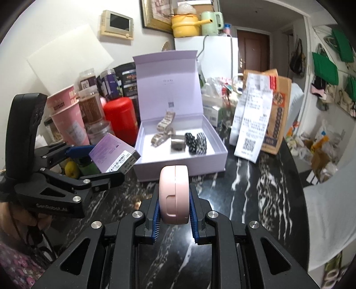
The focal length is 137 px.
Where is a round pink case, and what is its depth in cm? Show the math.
Pixel: (175, 193)
Endpoints: (158, 195), (189, 195)
Span in pixels = 189 - 158 = 31 px
True span ~ 2.1 cm
Depth = focal length * true span / span in pixels = 137 * 2.1 / 31 = 9.3 cm
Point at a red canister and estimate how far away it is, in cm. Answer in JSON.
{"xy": [121, 118], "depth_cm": 38.3}
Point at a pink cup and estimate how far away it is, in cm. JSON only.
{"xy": [67, 118], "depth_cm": 23.2}
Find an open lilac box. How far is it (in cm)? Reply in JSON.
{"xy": [214, 162], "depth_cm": 31.4}
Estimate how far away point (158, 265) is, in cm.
17.2
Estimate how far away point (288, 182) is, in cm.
26.9
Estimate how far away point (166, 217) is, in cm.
8.9
